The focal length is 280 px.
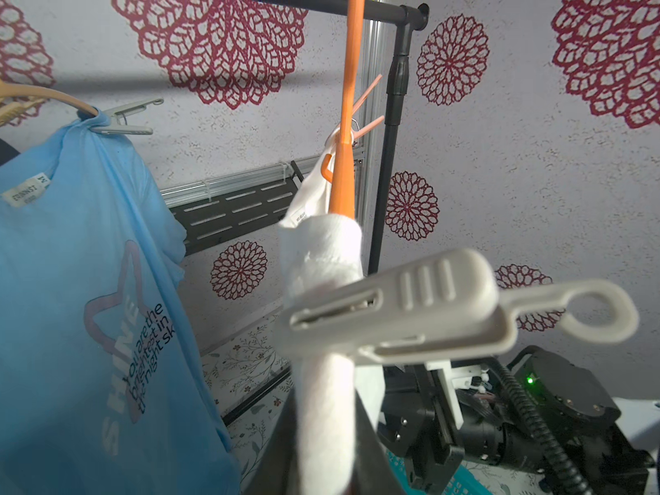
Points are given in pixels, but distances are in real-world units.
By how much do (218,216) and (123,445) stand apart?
38.9cm

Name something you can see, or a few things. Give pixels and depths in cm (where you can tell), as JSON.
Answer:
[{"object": "orange hanger", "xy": [349, 86]}, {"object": "whitish clothespin", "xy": [394, 308], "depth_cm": 6.5}]

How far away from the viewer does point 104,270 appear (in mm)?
252

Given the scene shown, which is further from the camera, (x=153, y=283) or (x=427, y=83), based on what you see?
(x=427, y=83)

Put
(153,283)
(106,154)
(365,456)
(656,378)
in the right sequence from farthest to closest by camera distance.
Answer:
1. (656,378)
2. (153,283)
3. (106,154)
4. (365,456)

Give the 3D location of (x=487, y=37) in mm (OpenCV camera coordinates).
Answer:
(326, -405, 568)

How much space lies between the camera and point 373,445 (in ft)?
0.218

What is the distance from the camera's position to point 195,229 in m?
0.525

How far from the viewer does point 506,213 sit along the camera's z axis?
65.9cm

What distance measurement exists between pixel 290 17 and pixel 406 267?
689 millimetres

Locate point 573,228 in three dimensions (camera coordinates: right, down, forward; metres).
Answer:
(0.504, -0.036, 0.573)

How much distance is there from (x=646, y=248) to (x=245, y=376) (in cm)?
86.1

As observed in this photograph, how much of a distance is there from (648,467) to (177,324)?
490 millimetres

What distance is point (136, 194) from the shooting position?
1.139 ft

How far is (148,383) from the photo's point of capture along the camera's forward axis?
1.044 feet

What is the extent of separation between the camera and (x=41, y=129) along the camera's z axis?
39.4cm

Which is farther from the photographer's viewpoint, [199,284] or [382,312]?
[199,284]

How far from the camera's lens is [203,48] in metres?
0.487
